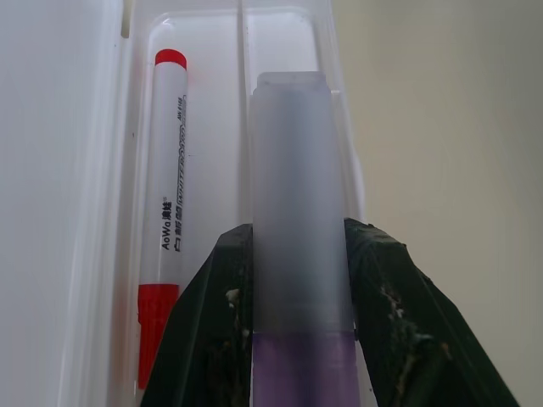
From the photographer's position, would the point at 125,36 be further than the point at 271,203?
Yes

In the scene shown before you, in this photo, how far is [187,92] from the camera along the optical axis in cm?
14.5

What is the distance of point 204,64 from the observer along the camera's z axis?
150 mm

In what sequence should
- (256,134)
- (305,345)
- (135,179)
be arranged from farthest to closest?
(135,179) → (256,134) → (305,345)

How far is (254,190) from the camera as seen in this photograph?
3.74 inches

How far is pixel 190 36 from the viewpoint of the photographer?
6.07 inches

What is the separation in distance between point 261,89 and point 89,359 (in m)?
0.105

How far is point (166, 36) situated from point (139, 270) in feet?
0.351

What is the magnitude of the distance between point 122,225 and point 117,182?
0.016m

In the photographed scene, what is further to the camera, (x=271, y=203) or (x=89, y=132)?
(x=89, y=132)

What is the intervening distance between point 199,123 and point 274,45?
0.170 feet

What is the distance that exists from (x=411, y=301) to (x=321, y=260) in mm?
25

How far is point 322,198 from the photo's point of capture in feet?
0.287

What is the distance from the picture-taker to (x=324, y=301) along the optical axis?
3.08 inches

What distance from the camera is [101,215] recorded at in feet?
0.408

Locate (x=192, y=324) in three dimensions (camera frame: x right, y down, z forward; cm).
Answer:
(-1.4, 2.1, 6.0)

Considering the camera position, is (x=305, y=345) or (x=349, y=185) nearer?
(x=305, y=345)

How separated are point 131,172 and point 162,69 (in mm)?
47

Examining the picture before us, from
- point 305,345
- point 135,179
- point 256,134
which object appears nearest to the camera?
point 305,345

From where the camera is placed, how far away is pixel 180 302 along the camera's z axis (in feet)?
0.215

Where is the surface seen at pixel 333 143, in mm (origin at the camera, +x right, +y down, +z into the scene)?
(18, -18, 99)

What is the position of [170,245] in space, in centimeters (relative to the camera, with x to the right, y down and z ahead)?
(-3.7, 1.4, 12.3)

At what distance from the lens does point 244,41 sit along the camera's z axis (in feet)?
0.505
